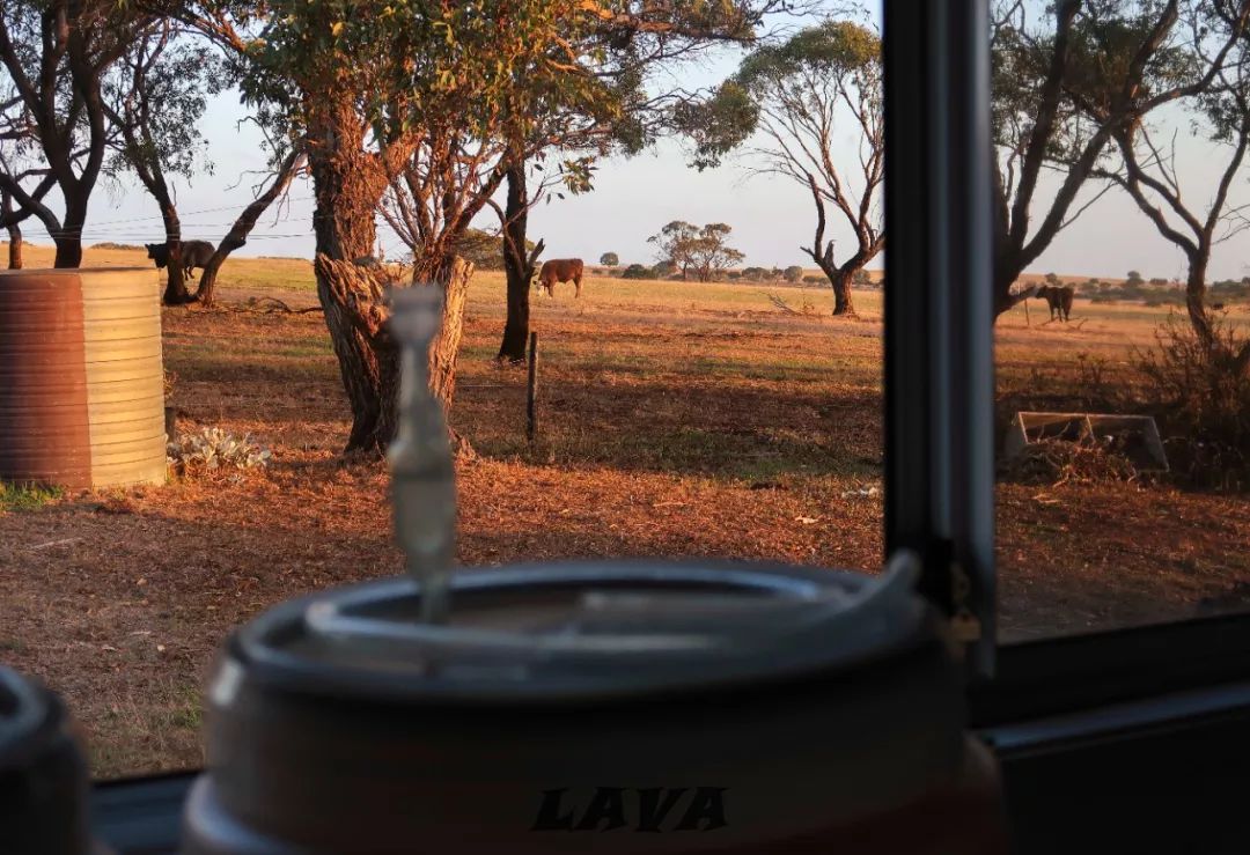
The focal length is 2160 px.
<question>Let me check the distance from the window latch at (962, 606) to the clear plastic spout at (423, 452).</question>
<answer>~1.3ft</answer>
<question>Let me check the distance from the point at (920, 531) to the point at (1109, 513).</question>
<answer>~0.8ft</answer>
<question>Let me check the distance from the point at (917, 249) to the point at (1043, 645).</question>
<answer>~0.9ft</answer>
